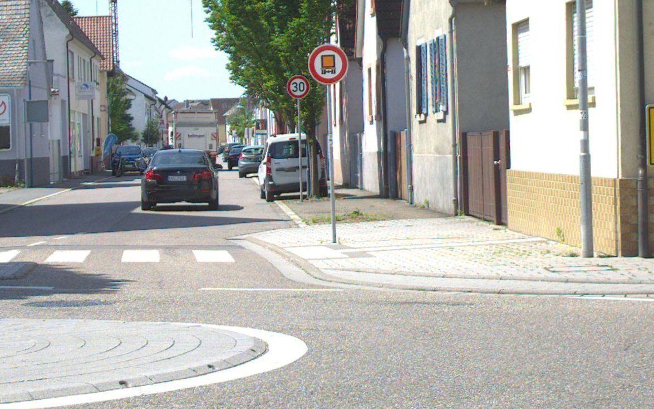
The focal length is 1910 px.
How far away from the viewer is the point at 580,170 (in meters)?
25.6

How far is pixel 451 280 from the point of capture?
20.6 m

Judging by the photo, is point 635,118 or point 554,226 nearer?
point 635,118

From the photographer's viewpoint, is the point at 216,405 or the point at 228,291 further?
the point at 228,291

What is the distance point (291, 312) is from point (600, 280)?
14.4 feet

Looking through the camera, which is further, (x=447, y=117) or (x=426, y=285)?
(x=447, y=117)

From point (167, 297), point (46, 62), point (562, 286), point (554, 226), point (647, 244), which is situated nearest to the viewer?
point (167, 297)

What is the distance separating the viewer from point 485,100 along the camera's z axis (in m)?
35.8

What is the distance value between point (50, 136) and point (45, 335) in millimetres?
63116

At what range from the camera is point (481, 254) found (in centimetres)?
2409

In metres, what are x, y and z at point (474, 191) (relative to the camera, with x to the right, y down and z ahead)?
(2.77, -0.24, 35.89)

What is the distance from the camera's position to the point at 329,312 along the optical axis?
16585mm

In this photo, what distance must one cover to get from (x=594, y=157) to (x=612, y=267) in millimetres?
4094

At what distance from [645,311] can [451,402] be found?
220 inches

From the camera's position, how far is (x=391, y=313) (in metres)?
16.3

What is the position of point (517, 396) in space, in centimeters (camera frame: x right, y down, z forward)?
(107, 107, 1072)

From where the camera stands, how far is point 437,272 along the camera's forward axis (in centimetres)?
2108

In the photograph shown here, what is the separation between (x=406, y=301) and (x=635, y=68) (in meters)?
5.71

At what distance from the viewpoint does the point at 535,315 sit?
15733mm

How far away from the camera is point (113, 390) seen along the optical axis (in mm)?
10903

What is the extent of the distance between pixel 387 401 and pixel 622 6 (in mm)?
12833

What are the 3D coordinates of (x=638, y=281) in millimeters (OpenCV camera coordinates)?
(3179, 776, 19554)

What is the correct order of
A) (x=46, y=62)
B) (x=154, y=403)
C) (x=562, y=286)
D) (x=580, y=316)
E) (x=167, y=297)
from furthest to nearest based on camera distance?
(x=46, y=62) > (x=562, y=286) > (x=167, y=297) > (x=580, y=316) > (x=154, y=403)
